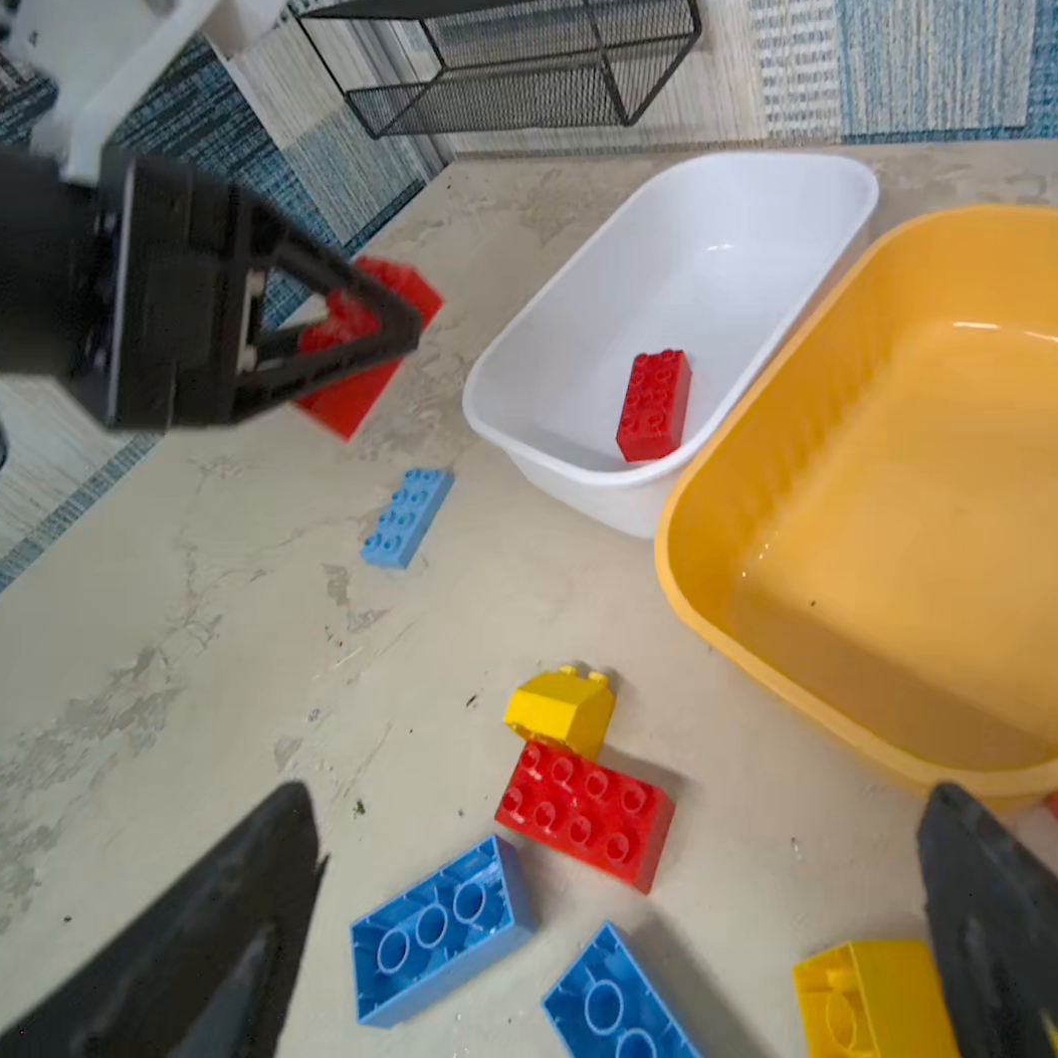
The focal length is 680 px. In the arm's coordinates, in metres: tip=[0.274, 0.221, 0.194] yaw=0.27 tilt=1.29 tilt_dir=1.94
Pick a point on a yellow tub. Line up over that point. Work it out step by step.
Yellow tub: pixel (947, 515)
Spot straight below the gripper: (800, 1031)
Gap right in the image ≈ 0.098 m
Gap up in the image ≈ 0.164 m
Image right, in the arm's axes = (cos(yaw), sin(yaw)) = (cos(0.27), sin(0.27)) = (0.964, 0.267)
Image up, in the arm's axes = (-sin(yaw), cos(yaw)) = (-0.267, 0.964)
Move = gap right × image right + gap up × image up = 0.098 × (0.964, 0.267) + 0.164 × (-0.267, 0.964) = (0.051, 0.184) m
Goal = tip + move = (0.274, 0.221) + (0.051, 0.184) = (0.325, 0.405) m
Distance to move = √(0.051² + 0.184²) = 0.191 m
Already lined up (within 0.02 m)? 0.191 ≥ 0.02, so no
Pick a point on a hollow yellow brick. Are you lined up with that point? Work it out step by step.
Hollow yellow brick: pixel (560, 708)
Spot straight below the gripper: (800, 1031)
Gap right in the image ≈ -0.074 m
Gap up in the image ≈ 0.098 m
Image right, in the arm's axes = (cos(yaw), sin(yaw)) = (cos(0.27), sin(0.27)) = (0.964, 0.267)
Image up, in the arm's axes = (-sin(yaw), cos(yaw)) = (-0.267, 0.964)
Move = gap right × image right + gap up × image up = -0.074 × (0.964, 0.267) + 0.098 × (-0.267, 0.964) = (-0.098, 0.075) m
Goal = tip + move = (0.274, 0.221) + (-0.098, 0.075) = (0.176, 0.296) m
Distance to move = √((-0.098)² + 0.075²) = 0.123 m
Lined up (within 0.02 m)? 0.123 ≥ 0.02, so no
